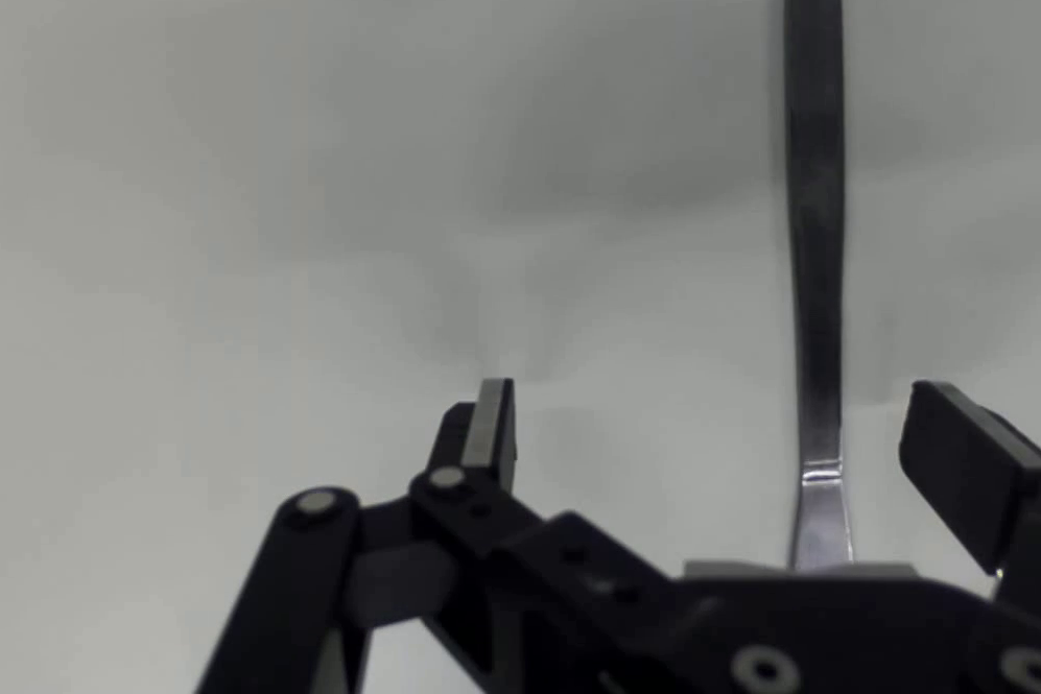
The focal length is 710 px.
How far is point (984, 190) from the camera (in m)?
0.156
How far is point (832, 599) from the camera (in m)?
0.084
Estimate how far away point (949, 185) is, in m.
0.156
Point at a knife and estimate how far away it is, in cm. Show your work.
Location: (815, 213)
Edges: (790, 262), (842, 261)
Size in the image = sqrt((842 - 790)^2 + (262 - 261)^2) = 52 px
True size ≈ 1.2 cm
Distance = focal length * true size / size in the image = 710 * 1.2 / 52 = 16.4 cm
